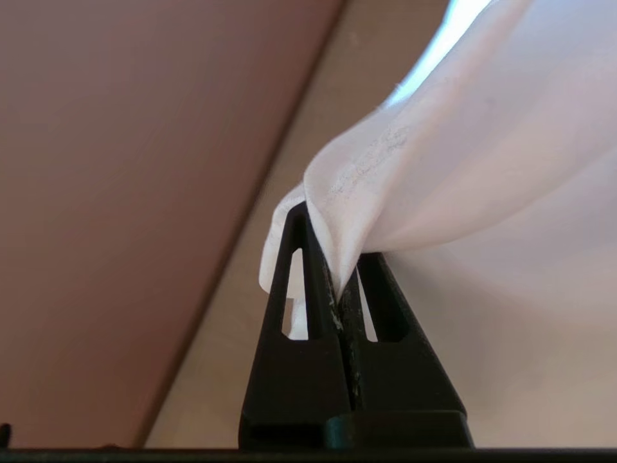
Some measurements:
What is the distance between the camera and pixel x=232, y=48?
118.5 centimeters
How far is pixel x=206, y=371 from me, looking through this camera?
123.6 centimeters
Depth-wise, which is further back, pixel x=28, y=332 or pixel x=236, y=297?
pixel x=236, y=297
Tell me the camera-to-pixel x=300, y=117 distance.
148.8 centimeters
